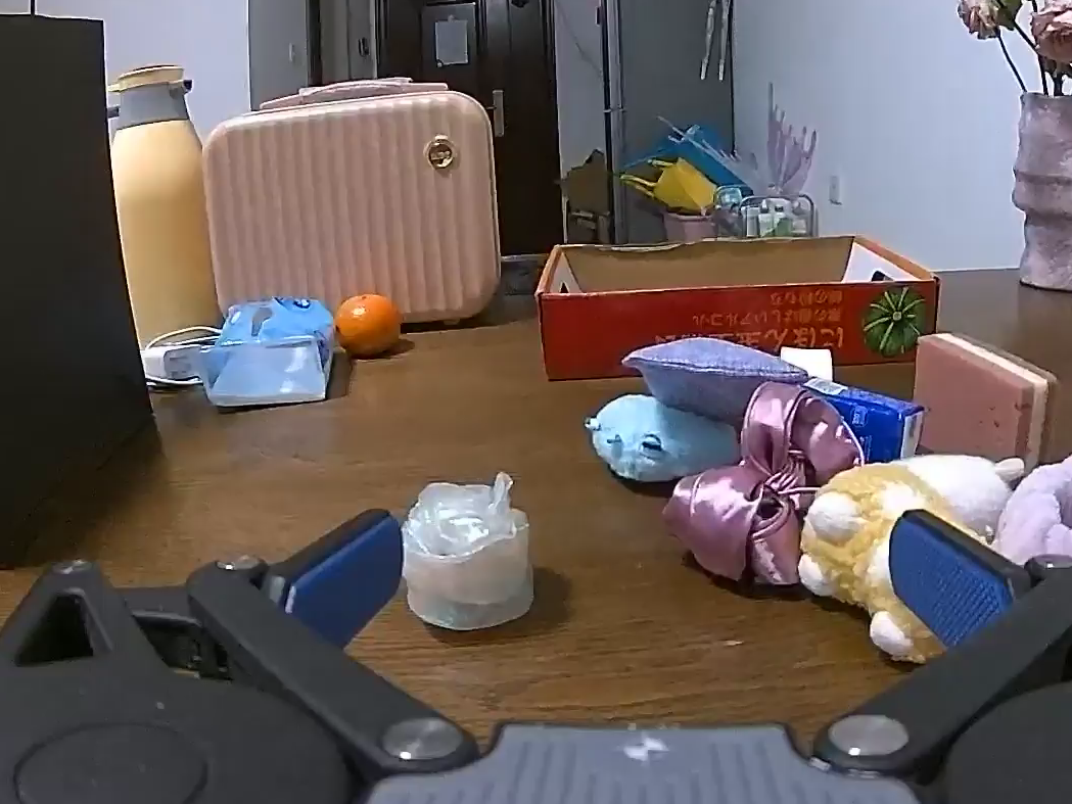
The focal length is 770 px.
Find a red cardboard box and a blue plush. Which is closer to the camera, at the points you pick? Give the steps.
Red cardboard box: at (842, 294), depth ≈ 59.9 cm
Blue plush: at (649, 441), depth ≈ 40.9 cm
Comparison: 40.9 < 59.9
Closer: blue plush
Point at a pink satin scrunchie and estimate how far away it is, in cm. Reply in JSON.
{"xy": [734, 520], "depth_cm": 31.8}
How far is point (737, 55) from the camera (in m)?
3.196
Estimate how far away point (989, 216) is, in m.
1.395
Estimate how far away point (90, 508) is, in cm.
38.8
